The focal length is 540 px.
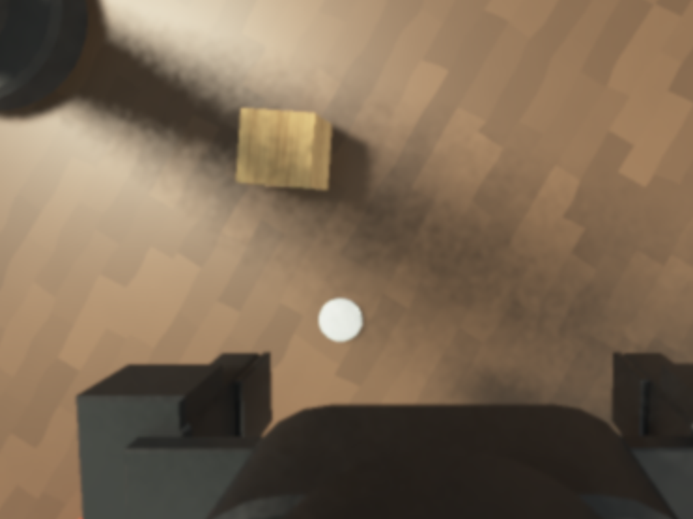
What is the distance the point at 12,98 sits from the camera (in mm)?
278

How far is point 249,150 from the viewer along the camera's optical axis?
23.8cm

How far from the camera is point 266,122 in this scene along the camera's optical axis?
0.773 ft

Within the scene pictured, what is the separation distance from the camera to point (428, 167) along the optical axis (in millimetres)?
255

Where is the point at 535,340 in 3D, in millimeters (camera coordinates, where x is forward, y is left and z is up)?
(253, -92, -40)

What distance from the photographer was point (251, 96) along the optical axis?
10.58 inches

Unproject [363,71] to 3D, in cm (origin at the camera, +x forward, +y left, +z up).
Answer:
(25.7, -0.9, 9.1)

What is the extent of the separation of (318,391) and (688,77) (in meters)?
0.235

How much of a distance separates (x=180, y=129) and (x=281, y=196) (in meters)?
0.059

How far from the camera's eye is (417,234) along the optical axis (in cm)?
25.9

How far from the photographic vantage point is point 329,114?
0.859 ft

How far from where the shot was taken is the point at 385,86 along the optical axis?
0.837 feet
